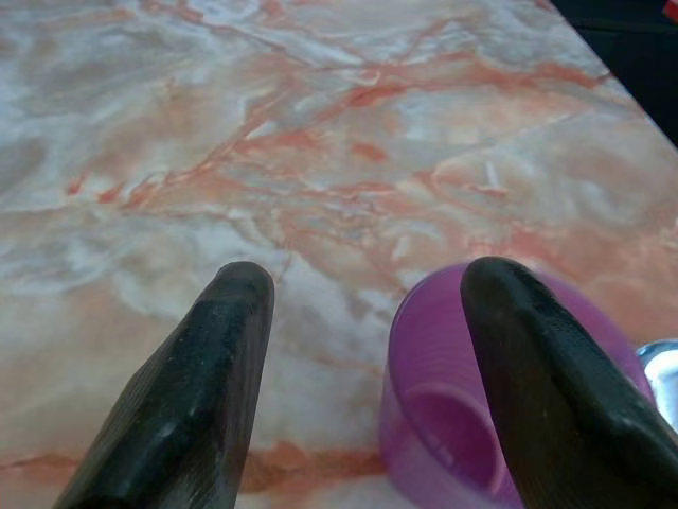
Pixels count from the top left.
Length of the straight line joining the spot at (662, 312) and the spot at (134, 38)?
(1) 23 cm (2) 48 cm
(2) 48 cm
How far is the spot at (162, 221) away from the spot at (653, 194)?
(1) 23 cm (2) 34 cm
(2) 34 cm
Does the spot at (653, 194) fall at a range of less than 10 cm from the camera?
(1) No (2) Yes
(1) No
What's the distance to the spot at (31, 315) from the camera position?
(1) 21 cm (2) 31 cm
(1) 21 cm
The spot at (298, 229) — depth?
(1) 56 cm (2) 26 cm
(2) 26 cm
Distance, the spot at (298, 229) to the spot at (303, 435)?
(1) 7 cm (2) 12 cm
(2) 12 cm
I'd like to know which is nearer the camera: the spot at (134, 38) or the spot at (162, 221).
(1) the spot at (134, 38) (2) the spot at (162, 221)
(2) the spot at (162, 221)
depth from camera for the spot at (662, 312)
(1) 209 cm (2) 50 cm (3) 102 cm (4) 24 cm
(4) 24 cm
